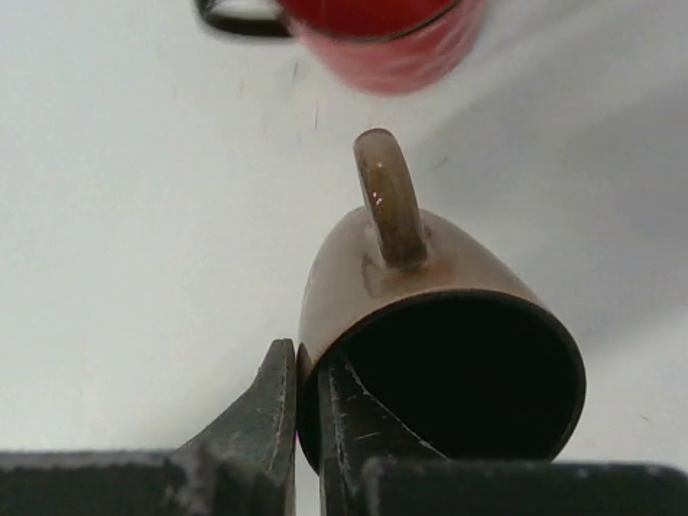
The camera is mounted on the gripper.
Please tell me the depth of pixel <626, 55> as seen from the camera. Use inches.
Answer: 10.4 in
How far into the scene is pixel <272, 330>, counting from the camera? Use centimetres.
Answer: 29.5 cm
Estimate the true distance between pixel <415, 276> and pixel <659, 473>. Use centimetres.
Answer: 9.2 cm
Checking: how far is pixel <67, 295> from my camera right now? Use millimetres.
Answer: 319 mm
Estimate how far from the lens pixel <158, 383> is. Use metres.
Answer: 0.308 m
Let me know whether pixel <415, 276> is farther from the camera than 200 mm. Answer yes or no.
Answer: No
